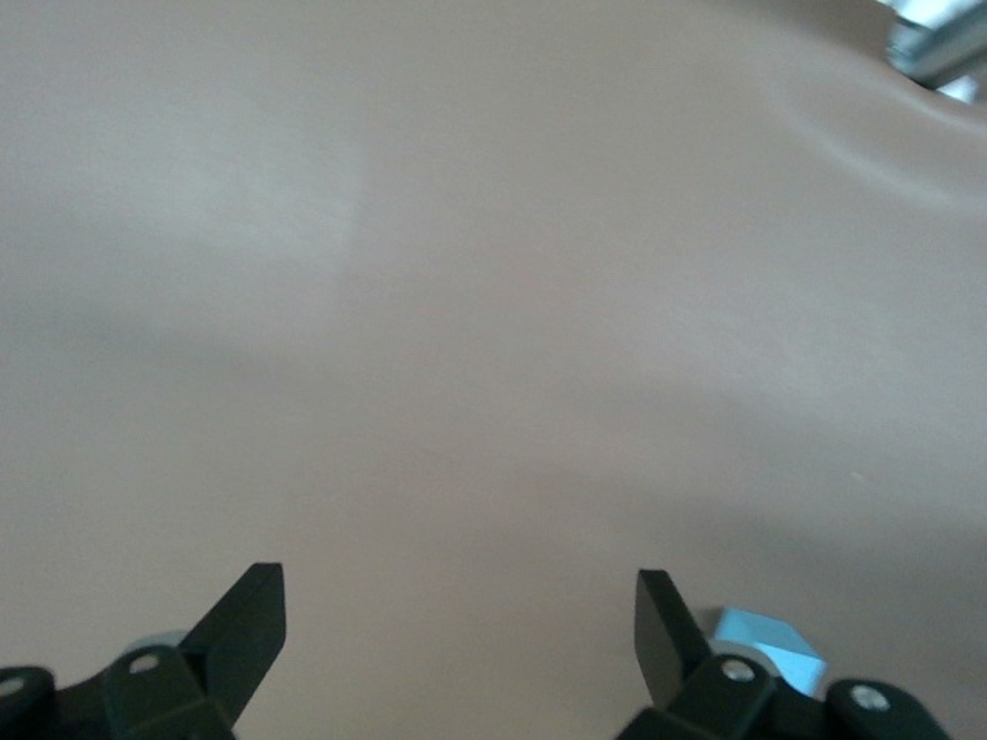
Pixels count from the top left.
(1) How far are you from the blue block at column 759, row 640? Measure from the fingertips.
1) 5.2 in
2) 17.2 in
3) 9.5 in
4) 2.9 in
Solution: 2)
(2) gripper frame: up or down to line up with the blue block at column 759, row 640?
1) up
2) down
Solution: 2)
